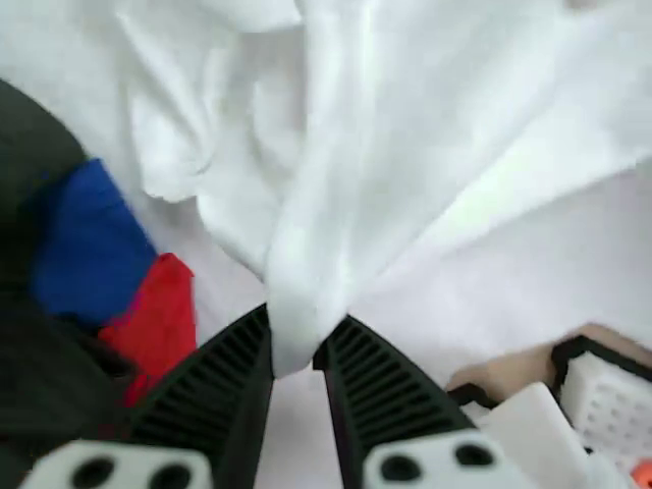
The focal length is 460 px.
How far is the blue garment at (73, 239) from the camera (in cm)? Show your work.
Real size ≈ 5.2 cm
Opposite edges: (44, 192), (119, 314)
Size in pixels = √((119 - 44)² + (314 - 192)²) = 143 px
Depth = focal length · real size / size in pixels = 460 · 5.2 / 143 = 16.7 cm
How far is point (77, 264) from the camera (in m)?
0.179
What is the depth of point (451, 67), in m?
0.149
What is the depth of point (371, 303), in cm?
20.0
